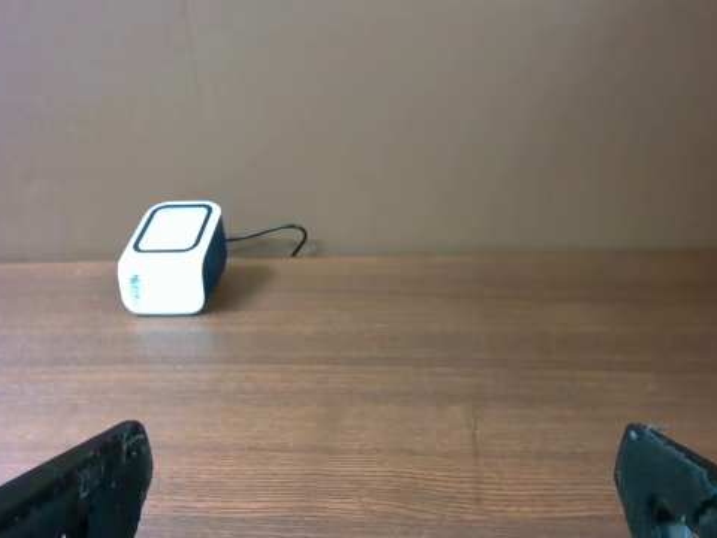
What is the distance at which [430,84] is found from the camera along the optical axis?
0.55 m

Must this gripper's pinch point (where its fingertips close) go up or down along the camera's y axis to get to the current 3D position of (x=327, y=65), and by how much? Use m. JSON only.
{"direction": "up", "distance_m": 0.266}

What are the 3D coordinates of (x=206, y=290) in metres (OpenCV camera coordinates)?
(-0.157, 0.022, 0.514)

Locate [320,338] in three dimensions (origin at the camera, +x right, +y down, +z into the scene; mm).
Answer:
(-35, 65, 460)

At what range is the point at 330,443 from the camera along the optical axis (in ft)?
1.12

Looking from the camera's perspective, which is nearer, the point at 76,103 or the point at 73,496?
the point at 73,496

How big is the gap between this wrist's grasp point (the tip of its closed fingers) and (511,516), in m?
0.23

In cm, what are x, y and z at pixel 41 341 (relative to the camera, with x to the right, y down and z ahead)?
(-30.7, 7.0, 48.4)

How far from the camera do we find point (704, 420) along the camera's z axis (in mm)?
335

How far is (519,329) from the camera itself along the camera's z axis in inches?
18.00

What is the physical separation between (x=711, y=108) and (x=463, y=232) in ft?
1.04

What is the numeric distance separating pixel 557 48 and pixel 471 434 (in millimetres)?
430

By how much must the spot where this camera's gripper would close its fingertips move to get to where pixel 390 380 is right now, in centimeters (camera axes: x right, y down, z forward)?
(2.2, 5.7, 30.4)

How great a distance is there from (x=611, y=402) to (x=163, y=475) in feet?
1.06

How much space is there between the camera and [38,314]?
21.04 inches

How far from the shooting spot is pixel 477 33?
0.52 m

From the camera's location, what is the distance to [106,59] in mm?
564

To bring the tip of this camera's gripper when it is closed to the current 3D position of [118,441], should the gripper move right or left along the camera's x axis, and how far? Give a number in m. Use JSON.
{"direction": "left", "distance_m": 0.046}

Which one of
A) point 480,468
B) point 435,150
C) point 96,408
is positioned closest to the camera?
point 480,468

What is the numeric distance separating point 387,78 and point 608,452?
434mm

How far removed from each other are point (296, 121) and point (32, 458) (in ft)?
1.36

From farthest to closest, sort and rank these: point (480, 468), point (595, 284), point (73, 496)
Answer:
1. point (595, 284)
2. point (480, 468)
3. point (73, 496)

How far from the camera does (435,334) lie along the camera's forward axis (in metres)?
0.46

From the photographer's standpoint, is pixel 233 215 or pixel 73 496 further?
pixel 233 215

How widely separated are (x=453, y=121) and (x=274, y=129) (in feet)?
0.70

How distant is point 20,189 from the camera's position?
0.64 metres

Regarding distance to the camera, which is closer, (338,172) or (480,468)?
(480,468)
